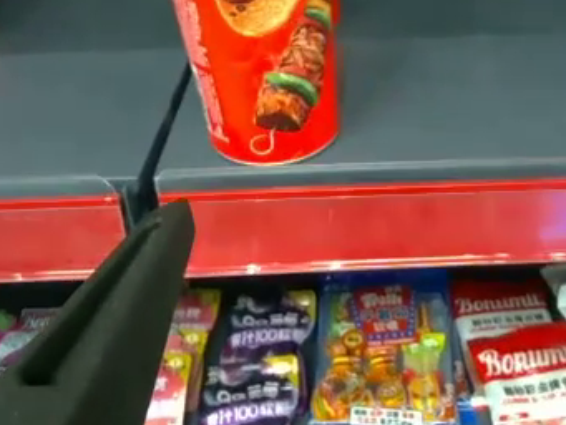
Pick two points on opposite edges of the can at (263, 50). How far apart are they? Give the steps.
Real size ≈ 6.1 cm
Edges: (188, 50), (334, 50)
Size in pixels = 334 - 188 = 146 px
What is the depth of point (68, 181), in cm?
25.0
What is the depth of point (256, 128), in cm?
24.1
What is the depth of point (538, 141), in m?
0.262
